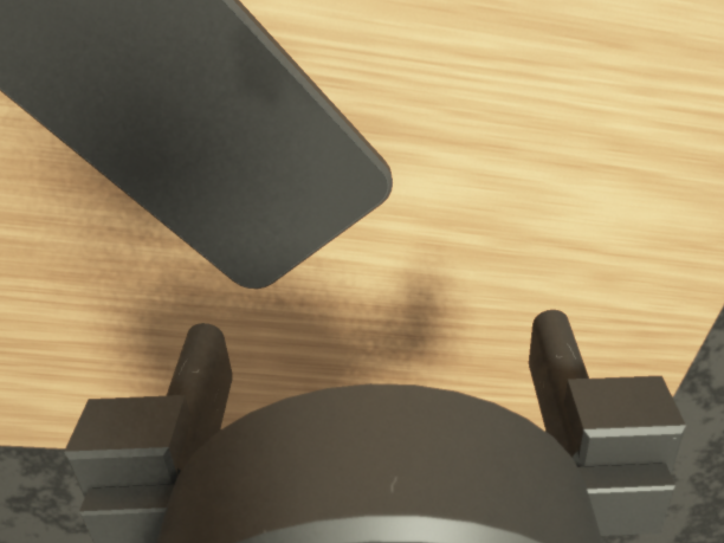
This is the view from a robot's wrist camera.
How far back from the lens is the phone at (174,110) (cm)?
22.6
how far is the spot at (198,273) from the phone at (174,110) in real life
[cm]
7.0
Is the spot at (71,206) less than 10 centimeters from the camera?
no
Can you tell how far the spot at (228,96) is from the camera (cm)?
22.3
